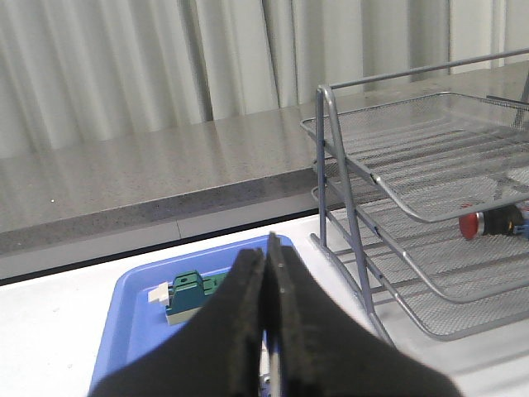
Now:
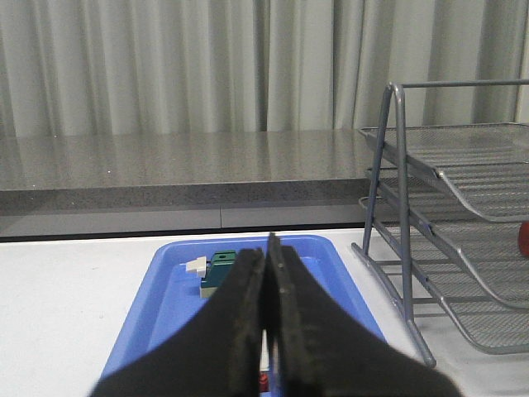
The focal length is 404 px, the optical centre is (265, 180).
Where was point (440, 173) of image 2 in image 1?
[377, 178]
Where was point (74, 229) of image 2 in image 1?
[27, 269]
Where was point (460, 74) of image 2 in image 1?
[394, 34]
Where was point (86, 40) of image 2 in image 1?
[2, 54]
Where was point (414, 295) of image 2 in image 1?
[371, 285]
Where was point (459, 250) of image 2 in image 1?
[404, 253]
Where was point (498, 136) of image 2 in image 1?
[432, 108]
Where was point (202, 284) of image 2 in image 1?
[167, 312]
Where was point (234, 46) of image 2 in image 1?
[164, 37]
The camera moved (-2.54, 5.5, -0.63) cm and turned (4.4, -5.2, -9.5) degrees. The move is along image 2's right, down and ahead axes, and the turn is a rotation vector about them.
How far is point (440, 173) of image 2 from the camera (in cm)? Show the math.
Match in image 1: (377, 178)
Lens distortion: small
With the camera's turn undone = (377, 178) rotated by (-4.4, 5.2, 9.5) degrees = (414, 232)
Parallax in y = 232 − 173 = 59 px
Pixels from centre = 232 − 180 = 52 px
Depth = (focal length × move down − pixels from centre × move ahead) / parallax = (404 × 5.5 − 52 × (-0.63)) / 59 = (2222 − (-32.76)) / 59 = 2254.76 / 59 = 38.2 cm
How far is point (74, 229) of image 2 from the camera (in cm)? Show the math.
Match in image 1: (27, 269)
Lens distortion: small
With the camera's turn undone = (27, 269) rotated by (-4.4, 5.2, 9.5) degrees = (57, 260)
Parallax in y = 260 − 229 = 31 px
Pixels from centre = 260 − 180 = 80 px
Depth = (focal length × move down − pixels from centre × move ahead) / parallax = (404 × 5.5 − 80 × (-0.63)) / 31 = (2222 − (-50.4)) / 31 = 2272.4 / 31 = 73.3 cm
